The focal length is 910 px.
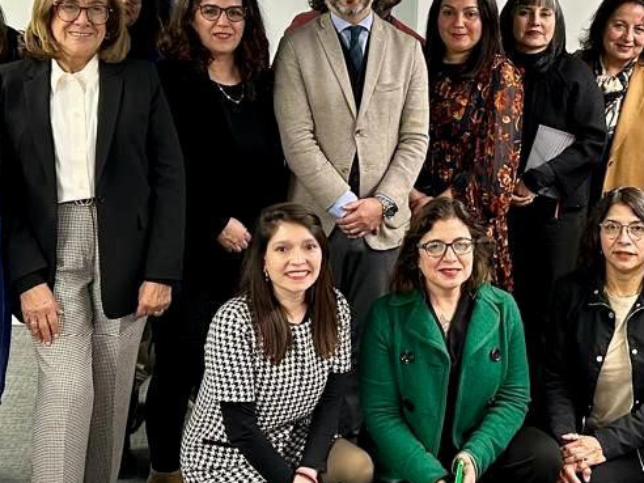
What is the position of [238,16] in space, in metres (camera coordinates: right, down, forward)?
(-0.23, -0.63, 2.50)

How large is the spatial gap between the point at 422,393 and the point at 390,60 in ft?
3.25

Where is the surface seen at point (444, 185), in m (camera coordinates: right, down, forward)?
(0.39, -0.18, 2.92)

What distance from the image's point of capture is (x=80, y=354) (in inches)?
87.8

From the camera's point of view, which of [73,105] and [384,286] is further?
[384,286]

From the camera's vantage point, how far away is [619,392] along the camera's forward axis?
2.55 meters

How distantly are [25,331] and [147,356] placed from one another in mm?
1019

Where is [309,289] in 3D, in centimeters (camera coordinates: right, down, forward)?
(-3, 12, 235)

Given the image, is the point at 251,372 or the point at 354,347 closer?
the point at 251,372

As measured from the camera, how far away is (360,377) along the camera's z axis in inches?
96.5

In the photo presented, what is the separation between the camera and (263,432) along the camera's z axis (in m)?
2.32

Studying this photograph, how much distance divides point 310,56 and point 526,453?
125 cm

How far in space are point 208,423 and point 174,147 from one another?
2.32 ft

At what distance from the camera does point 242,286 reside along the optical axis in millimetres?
2317

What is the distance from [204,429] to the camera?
2.33m

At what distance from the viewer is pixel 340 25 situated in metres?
2.72

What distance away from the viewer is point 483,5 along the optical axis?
2.84 m

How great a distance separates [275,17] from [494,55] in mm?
1808

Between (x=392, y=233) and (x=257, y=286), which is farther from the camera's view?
(x=392, y=233)

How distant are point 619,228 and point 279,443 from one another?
1.09 meters

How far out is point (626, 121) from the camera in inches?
122
